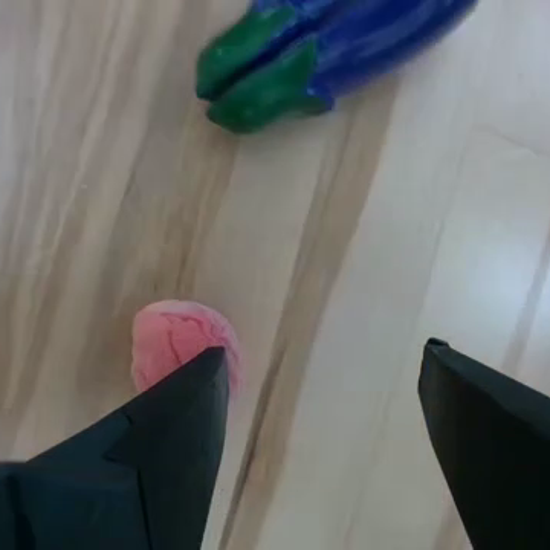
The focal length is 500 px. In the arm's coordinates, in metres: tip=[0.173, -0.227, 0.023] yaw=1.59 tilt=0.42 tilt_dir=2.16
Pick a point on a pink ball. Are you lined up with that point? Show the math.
Pink ball: pixel (181, 327)
Spot straight below the gripper: (272, 335)
Gap right in the image ≈ -0.027 m
Gap up in the image ≈ 0.008 m
Image right, in the arm's axes = (cos(yaw), sin(yaw)) = (cos(1.59), sin(1.59)) = (-0.019, 1.000)
Image up, in the arm's axes = (-sin(yaw), cos(yaw)) = (-1.000, -0.019)
Move = gap right · image right + gap up · image up = -0.027 · (-0.019, 1.000) + 0.008 · (-1.000, -0.019) = (-0.007, -0.027) m
New position = tip + move = (0.173, -0.227) + (-0.007, -0.027) = (0.166, -0.254) m
Length of the move = √((-0.007)² + (-0.027)²) = 0.028 m
Lined up (within 0.02 m)? 0.028 ≥ 0.02, so no
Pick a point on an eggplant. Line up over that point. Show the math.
Eggplant: pixel (378, 32)
Spot straight below the gripper: (272, 335)
Gap right in the image ≈ 0.015 m
Gap up in the image ≈ 0.073 m
Image right, in the arm's axes = (cos(yaw), sin(yaw)) = (cos(1.59), sin(1.59)) = (-0.019, 1.000)
Image up, in the arm's axes = (-sin(yaw), cos(yaw)) = (-1.000, -0.019)
Move = gap right · image right + gap up · image up = 0.015 · (-0.019, 1.000) + 0.073 · (-1.000, -0.019) = (-0.073, 0.014) m
New position = tip + move = (0.173, -0.227) + (-0.073, 0.014) = (0.100, -0.213) m
Length of the move = √((-0.073)² + 0.014²) = 0.074 m
Lined up before the move (within 0.02 m)? 0.074 ≥ 0.02, so no
